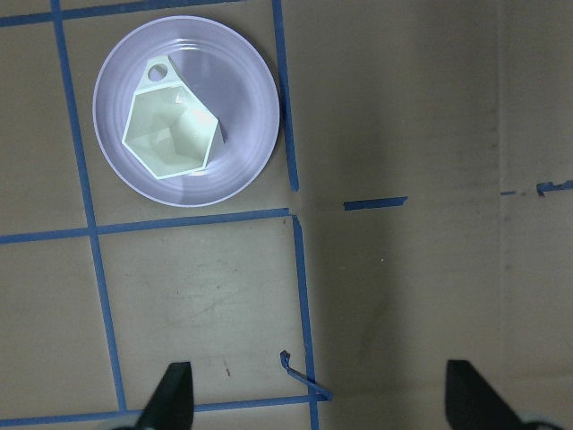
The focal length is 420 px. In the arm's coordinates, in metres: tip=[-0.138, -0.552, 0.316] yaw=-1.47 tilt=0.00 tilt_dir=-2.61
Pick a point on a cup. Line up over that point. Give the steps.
Cup: at (170, 134)
Going straight down, the gripper lands at: (301, 232)
Offset right in the picture ≈ -0.143 m
Offset up in the picture ≈ 0.115 m
Picture right, in the arm's axes = (cos(yaw), sin(yaw)) = (cos(-1.47), sin(-1.47)) = (0.101, -0.995)
Picture up, in the arm's axes = (-sin(yaw), cos(yaw)) = (0.995, 0.101)
Move = offset right × picture right + offset up × picture up = -0.143 × (0.101, -0.995) + 0.115 × (0.995, 0.101) = (0.100, 0.154) m
Goal = tip + move = (-0.138, -0.552) + (0.100, 0.154) = (-0.038, -0.398) m
Length of the move = √(0.100² + 0.154²) = 0.184 m
Lined up before the move (within 0.02 m)? 0.184 ≥ 0.02, so no
